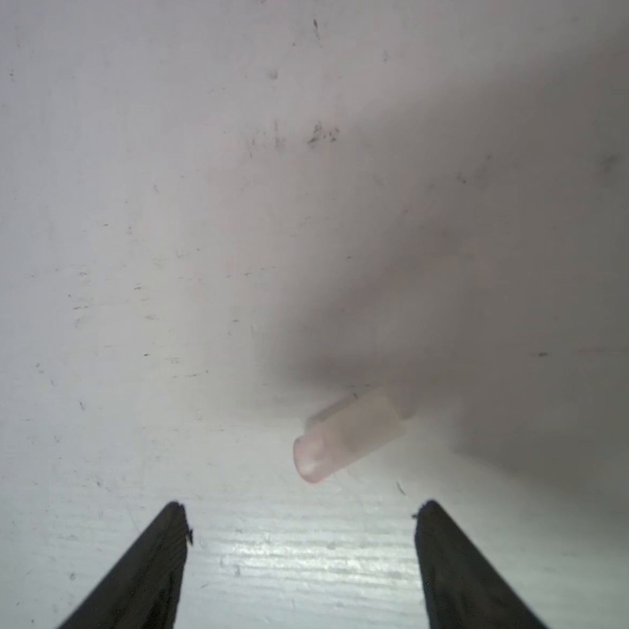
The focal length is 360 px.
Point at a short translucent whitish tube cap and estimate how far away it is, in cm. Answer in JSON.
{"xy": [359, 427], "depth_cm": 12.4}
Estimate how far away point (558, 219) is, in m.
0.103
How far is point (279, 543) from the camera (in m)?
0.136
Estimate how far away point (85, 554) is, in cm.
17.1
